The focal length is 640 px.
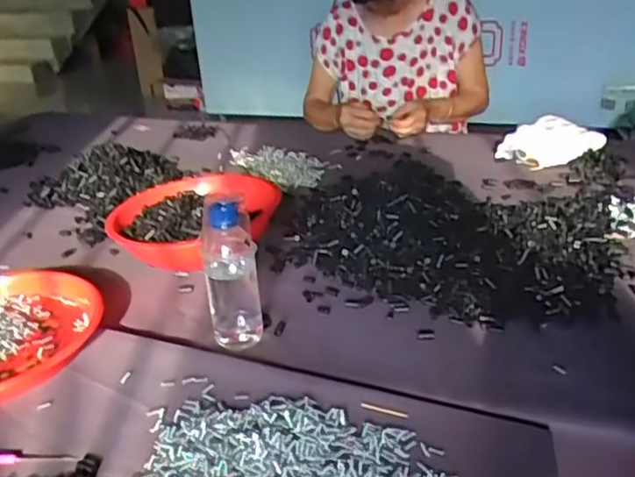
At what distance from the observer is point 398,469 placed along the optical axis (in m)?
0.546

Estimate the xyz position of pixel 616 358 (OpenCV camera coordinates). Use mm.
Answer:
(316, 127, 675)

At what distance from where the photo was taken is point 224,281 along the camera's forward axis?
0.702 metres

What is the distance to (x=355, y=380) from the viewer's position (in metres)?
0.663

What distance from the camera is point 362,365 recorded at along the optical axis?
2.263ft

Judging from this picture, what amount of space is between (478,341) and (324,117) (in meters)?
0.866

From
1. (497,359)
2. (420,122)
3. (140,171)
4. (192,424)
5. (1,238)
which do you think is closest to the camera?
(192,424)

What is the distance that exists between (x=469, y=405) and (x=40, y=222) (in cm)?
79.3

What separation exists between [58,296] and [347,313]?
0.369m

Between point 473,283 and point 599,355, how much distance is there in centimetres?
16.8

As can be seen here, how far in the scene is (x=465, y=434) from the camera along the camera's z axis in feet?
1.926

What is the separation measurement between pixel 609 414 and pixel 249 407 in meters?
0.345

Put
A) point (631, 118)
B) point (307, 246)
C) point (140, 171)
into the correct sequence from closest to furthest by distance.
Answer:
1. point (307, 246)
2. point (140, 171)
3. point (631, 118)

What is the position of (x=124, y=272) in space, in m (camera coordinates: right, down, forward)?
(-0.282, 0.049, 0.933)

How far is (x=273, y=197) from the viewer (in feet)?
3.191

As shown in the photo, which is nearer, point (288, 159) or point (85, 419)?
point (85, 419)

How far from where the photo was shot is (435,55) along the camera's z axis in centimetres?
133.5

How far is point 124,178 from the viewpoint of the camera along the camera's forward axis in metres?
1.157

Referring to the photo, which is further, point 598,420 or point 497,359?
point 497,359

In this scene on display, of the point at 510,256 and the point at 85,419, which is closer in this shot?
the point at 85,419

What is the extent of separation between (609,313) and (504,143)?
1.684ft

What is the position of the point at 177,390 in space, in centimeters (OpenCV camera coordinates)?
(-14.3, 15.5, 65.1)

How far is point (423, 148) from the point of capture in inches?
51.92
